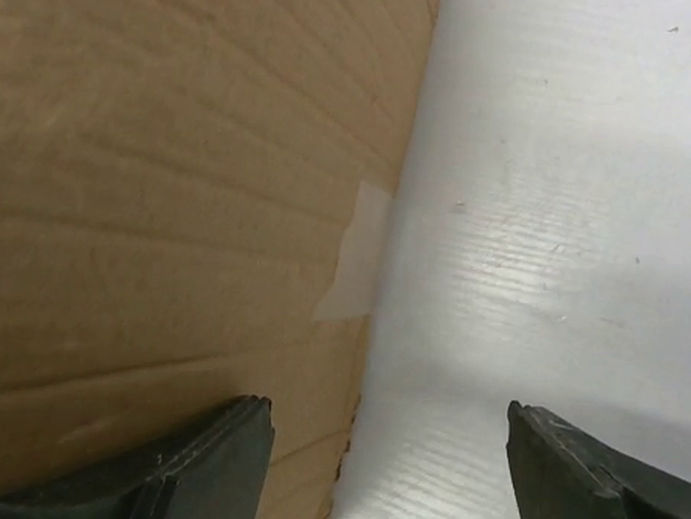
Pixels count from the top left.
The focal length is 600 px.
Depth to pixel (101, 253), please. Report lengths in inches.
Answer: The camera is 3.6 inches from pixel (101, 253).
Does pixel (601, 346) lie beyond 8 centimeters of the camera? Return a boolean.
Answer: True
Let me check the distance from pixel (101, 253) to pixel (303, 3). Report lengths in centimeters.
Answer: Around 7.0 centimeters.
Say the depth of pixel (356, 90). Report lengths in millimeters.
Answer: It's about 164 millimeters away.
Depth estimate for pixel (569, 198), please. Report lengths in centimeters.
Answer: I'd say 20.5 centimeters.
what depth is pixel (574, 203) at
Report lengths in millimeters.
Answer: 204 millimeters, roughly.
